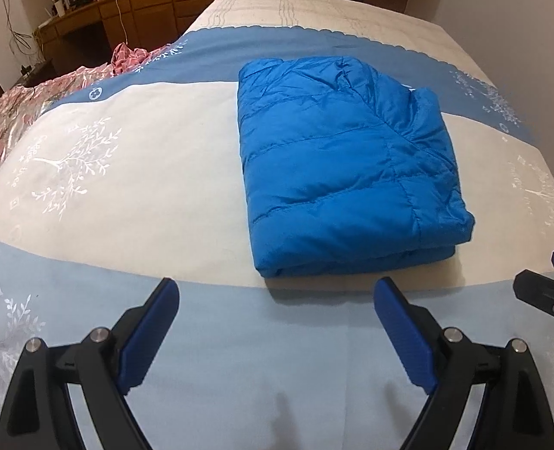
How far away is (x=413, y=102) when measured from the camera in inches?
10.30

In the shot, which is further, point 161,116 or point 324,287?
point 161,116

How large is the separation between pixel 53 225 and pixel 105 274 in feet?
0.456

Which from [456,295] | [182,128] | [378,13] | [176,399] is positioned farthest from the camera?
[378,13]

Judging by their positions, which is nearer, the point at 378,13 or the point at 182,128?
the point at 182,128

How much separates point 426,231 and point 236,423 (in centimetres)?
25.3

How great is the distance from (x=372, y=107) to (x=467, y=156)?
0.250 metres

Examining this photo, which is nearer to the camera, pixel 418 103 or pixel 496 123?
pixel 418 103

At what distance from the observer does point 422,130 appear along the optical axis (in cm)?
24.4

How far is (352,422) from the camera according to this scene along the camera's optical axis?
0.673 ft

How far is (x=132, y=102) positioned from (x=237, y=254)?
0.344m

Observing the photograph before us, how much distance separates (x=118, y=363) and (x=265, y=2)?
92.9 centimetres

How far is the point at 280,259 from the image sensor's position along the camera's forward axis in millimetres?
228

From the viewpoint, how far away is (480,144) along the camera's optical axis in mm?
381

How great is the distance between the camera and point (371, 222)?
0.699ft

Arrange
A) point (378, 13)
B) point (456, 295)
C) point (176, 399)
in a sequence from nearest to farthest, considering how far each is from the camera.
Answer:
point (176, 399) → point (456, 295) → point (378, 13)

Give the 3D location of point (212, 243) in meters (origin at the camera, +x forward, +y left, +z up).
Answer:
(0.285, 0.070, -0.021)

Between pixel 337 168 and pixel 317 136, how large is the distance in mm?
44

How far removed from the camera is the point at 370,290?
0.878 feet

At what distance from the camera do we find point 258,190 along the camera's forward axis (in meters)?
0.249

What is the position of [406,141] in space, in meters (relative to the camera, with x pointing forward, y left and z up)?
(0.239, -0.133, 0.084)

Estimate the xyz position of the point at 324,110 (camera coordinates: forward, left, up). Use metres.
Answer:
(0.260, -0.050, 0.121)

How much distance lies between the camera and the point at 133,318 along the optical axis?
8.1 cm
